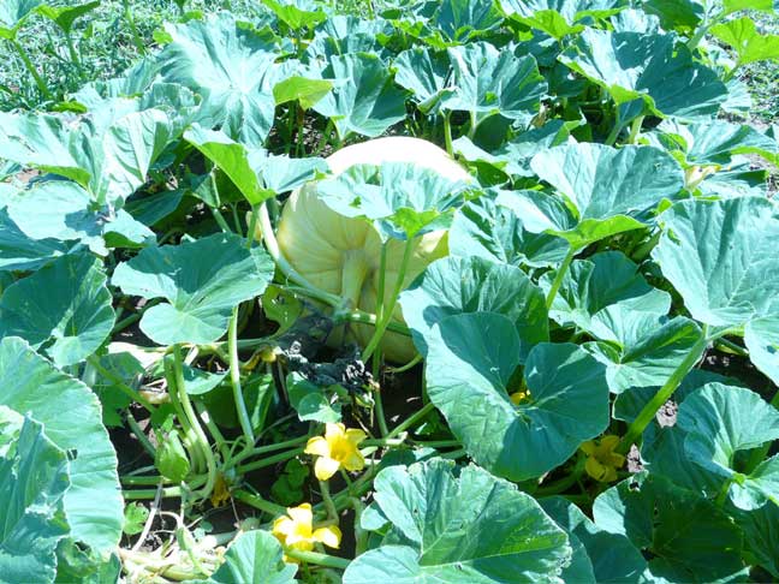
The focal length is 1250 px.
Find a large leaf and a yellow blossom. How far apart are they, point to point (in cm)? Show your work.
Large leaf: at (459, 529), depth ~ 175.2 cm
Yellow blossom: at (303, 530), depth ~ 190.2 cm
Gap in the image plane ~ 23.2 cm
Depth gap = 190.2 - 175.2 = 15.0 cm
Straight-line distance = sqrt(gap in the image plane**2 + depth gap**2) = sqrt(23.2**2 + 15.0**2) = 27.6 cm
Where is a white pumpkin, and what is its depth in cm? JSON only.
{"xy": [358, 240], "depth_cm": 234.6}
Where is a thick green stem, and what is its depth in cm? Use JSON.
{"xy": [194, 423], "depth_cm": 205.4}
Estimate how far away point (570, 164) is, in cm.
208.4
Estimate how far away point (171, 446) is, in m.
2.03
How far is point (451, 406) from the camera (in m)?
1.85
